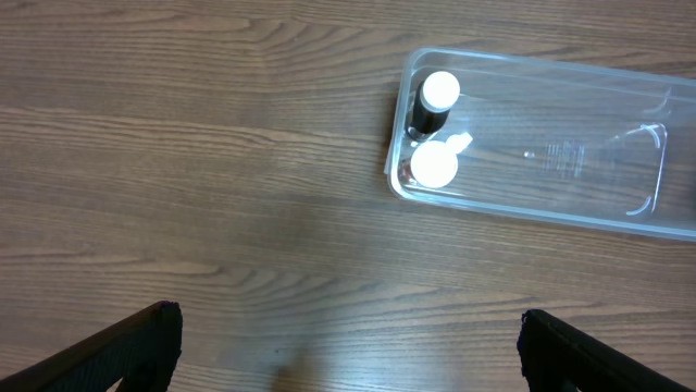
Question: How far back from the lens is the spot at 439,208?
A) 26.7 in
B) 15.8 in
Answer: B

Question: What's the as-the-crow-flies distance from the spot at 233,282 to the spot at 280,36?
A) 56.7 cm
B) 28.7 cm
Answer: B

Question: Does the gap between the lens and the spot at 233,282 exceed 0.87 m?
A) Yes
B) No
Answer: B

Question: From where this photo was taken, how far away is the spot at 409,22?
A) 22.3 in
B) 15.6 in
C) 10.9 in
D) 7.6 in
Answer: B

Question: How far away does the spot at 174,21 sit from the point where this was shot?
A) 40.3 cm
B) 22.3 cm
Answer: A

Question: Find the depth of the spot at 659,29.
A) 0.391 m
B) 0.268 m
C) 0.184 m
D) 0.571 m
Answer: A

